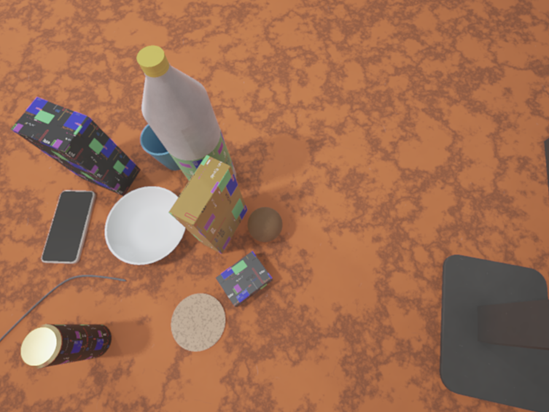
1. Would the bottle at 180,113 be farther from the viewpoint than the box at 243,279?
no
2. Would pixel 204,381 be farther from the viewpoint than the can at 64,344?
yes
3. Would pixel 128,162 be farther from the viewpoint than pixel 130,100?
no
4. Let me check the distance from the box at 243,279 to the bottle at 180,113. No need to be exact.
11 inches
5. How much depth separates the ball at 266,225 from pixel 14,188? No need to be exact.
5 inches
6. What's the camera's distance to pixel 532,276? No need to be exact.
21 inches
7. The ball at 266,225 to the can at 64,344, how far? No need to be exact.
13 inches
